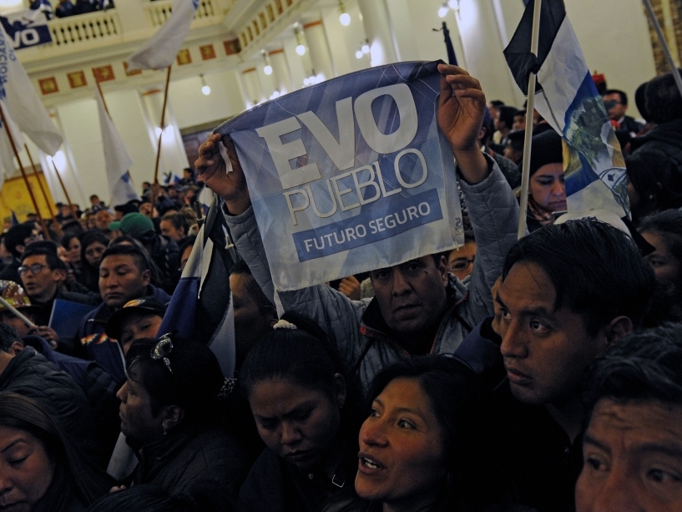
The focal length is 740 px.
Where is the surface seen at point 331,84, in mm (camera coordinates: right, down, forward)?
(-29, -540, 2318)

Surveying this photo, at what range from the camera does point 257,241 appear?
2459 millimetres

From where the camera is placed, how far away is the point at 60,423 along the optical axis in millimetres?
2294

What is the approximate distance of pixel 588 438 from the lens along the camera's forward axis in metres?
1.13

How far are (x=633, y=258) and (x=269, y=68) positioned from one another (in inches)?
849

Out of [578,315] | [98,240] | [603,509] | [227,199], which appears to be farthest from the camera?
[98,240]

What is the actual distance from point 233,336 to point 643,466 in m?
1.77

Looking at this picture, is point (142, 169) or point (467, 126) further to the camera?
point (142, 169)

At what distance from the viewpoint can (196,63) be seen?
24.2 meters

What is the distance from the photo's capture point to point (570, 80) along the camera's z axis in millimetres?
2415

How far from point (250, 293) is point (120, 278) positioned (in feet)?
3.81

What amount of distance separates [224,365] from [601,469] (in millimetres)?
1676

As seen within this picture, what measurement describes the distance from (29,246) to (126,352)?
2.22m

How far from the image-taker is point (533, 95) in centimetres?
225

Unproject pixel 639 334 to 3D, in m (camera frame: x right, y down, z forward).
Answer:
(0.50, 0.13, 1.23)

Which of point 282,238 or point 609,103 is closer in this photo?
point 282,238

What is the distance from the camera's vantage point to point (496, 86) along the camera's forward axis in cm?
1090

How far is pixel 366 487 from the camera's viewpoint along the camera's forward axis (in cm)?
151

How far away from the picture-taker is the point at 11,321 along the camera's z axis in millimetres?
3903

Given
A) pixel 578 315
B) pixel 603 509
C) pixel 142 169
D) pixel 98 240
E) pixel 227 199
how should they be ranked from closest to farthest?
1. pixel 603 509
2. pixel 578 315
3. pixel 227 199
4. pixel 98 240
5. pixel 142 169

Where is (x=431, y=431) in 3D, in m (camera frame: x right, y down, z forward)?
(0.19, 0.37, 1.54)

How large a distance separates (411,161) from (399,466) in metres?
1.04
